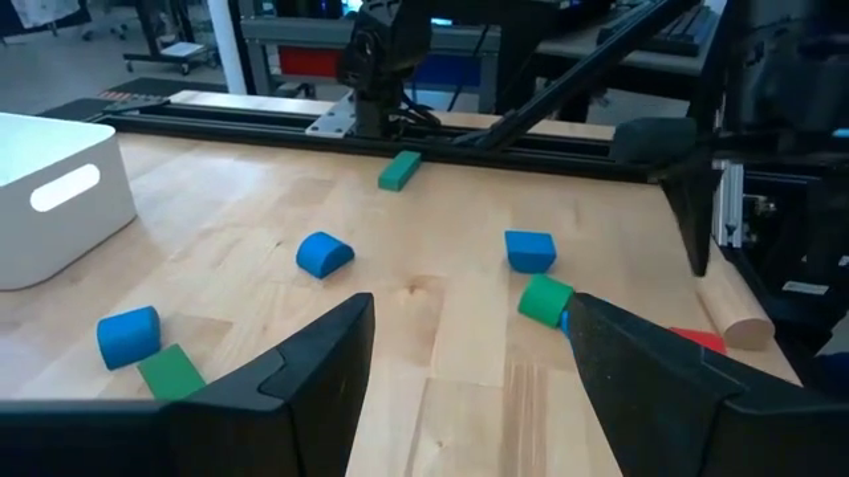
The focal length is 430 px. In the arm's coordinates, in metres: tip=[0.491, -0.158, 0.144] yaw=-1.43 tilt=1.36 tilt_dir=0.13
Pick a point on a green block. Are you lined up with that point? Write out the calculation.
Green block: pixel (544, 298)
Spot straight below the gripper: below the picture
Offset right in the picture ≈ 0.078 m
Offset up in the picture ≈ 0.154 m
Picture right, in the arm's axes = (cos(yaw), sin(yaw)) = (cos(-1.43), sin(-1.43)) = (0.140, -0.990)
Picture up, in the arm's axes = (-sin(yaw), cos(yaw)) = (0.990, 0.140)
Move = offset right × picture right + offset up × picture up = 0.078 × (0.140, -0.990) + 0.154 × (0.990, 0.140) = (0.163, -0.056) m
Goal = tip + move = (0.491, -0.158) + (0.163, -0.056) = (0.654, -0.214) m
Length of the move = √(0.163² + (-0.056)²) = 0.172 m
Lined up (within 0.02 m)? 0.172 ≥ 0.02, so no
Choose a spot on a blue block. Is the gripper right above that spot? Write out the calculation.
Blue block: pixel (529, 248)
Spot straight below the gripper: below the picture
Offset right in the picture ≈ 0.077 m
Offset up in the picture ≈ 0.206 m
Picture right, in the arm's axes = (cos(yaw), sin(yaw)) = (cos(-1.43), sin(-1.43)) = (0.140, -0.990)
Picture up, in the arm's axes = (-sin(yaw), cos(yaw)) = (0.990, 0.140)
Move = offset right × picture right + offset up × picture up = 0.077 × (0.140, -0.990) + 0.206 × (0.990, 0.140) = (0.215, -0.047) m
Goal = tip + move = (0.491, -0.158) + (0.215, -0.047) = (0.706, -0.205) m
Length of the move = √(0.215² + (-0.047)²) = 0.220 m
Lined up (within 0.02 m)? 0.220 ≥ 0.02, so no
